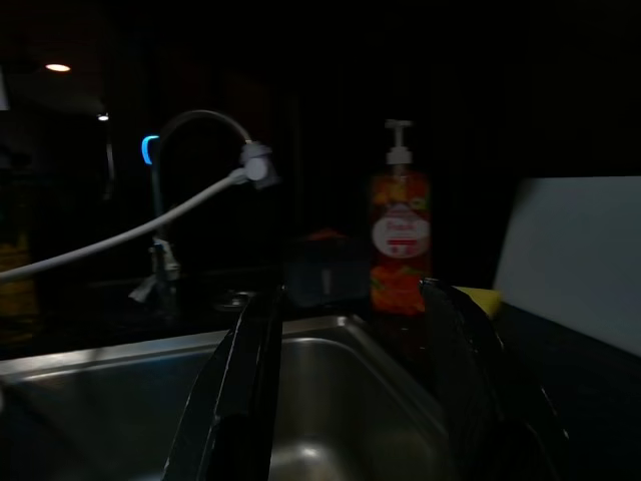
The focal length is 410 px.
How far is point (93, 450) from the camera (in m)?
0.564
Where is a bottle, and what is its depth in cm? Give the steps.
Location: (399, 190)
Edge pixels: (400, 120), (400, 314)
Size in pixels = 314 - 120 = 194 px
Real size ≈ 28.4 cm
Distance from the camera = focal length * real size / size in pixels = 410 * 28.4 / 194 = 60.0 cm
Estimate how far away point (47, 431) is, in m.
0.542
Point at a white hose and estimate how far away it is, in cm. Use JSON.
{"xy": [236, 177], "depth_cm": 53.4}
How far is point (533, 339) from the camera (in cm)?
50.7
